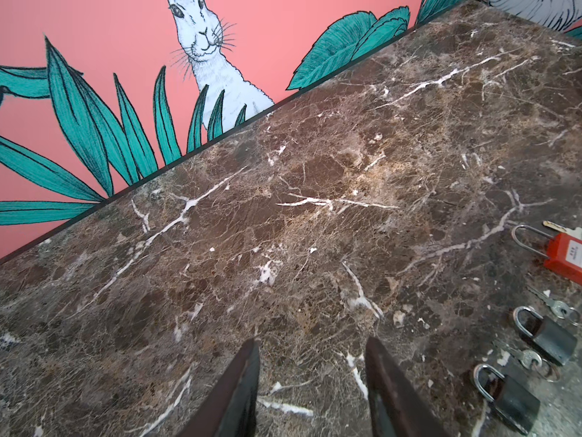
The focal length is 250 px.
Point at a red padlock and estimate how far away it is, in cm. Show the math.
Location: (577, 260)
Edge pixels: (553, 271), (569, 235)
Span in the image = sqrt((569 - 553)^2 + (271 - 235)^2) = 39 px
Physical span: about 4.2 cm
Distance = focal length * physical span / span in the image = 250 * 4.2 / 39 = 26.9 cm
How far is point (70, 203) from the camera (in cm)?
38.9
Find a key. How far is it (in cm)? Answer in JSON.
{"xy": [579, 232], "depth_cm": 29.1}
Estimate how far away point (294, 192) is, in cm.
36.2
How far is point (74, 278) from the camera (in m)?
0.329
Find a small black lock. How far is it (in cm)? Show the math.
Location: (550, 337)
Edge pixels: (534, 344), (552, 320)
Span in the image = sqrt((552 - 534)^2 + (344 - 320)^2) = 30 px
Physical span: about 3.0 cm
Distance = focal length * physical span / span in the image = 250 * 3.0 / 30 = 25.0 cm
